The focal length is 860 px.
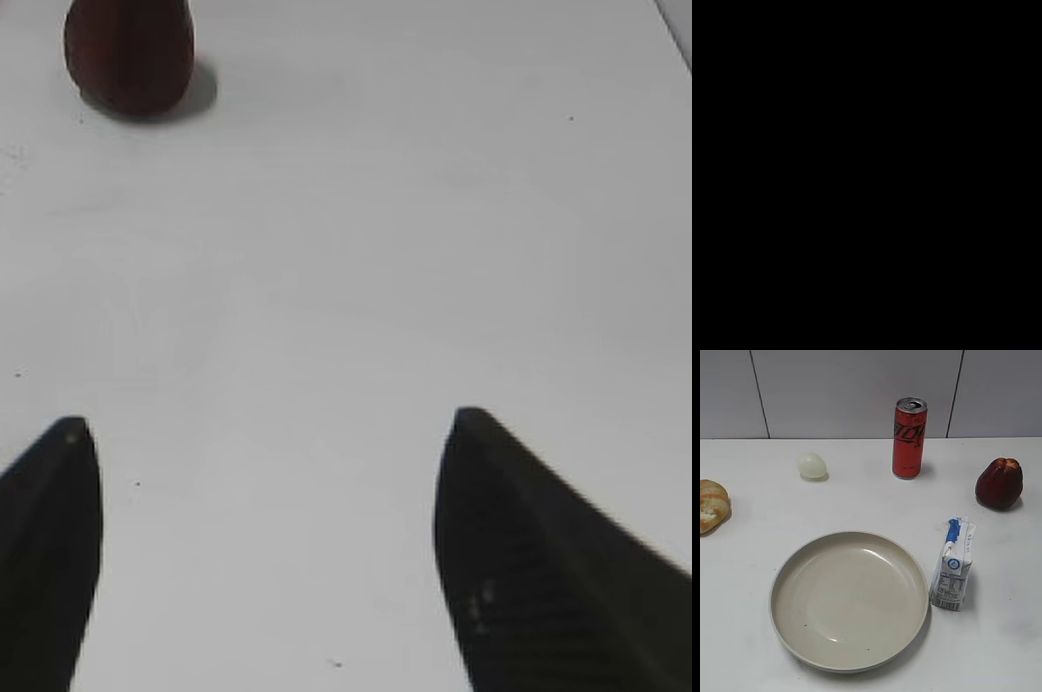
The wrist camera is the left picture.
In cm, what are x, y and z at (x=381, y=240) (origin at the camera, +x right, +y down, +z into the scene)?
(1.6, -4.7, 38.2)

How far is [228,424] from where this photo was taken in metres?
0.326

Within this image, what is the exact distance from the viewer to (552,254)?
38.0 centimetres

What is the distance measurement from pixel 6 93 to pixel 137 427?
8.71 inches

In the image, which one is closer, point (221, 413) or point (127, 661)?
point (127, 661)

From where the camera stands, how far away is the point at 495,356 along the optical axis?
1.139ft

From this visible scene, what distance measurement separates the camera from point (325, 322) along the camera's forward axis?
1.164 ft

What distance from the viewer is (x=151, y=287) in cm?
36.3

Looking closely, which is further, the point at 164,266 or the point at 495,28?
the point at 495,28

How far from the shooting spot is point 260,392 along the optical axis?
0.335 meters

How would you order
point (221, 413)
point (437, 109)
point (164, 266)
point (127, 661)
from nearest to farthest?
point (127, 661)
point (221, 413)
point (164, 266)
point (437, 109)

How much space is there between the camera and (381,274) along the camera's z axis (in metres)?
0.370

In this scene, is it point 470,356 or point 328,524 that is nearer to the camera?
point 328,524

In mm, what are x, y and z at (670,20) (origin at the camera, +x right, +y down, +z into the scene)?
(184, -186, 499)

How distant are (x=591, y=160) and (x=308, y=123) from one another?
0.455 ft

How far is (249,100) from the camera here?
44.0 cm

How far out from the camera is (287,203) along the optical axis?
0.395 m

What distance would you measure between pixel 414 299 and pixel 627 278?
91 millimetres

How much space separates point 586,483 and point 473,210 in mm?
139

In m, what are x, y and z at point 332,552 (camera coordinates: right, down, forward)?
(-0.005, 0.071, 0.299)

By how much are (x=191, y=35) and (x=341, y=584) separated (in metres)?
0.264

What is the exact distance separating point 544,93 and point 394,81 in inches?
3.07

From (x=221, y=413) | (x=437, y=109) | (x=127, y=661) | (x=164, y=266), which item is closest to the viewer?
(x=127, y=661)
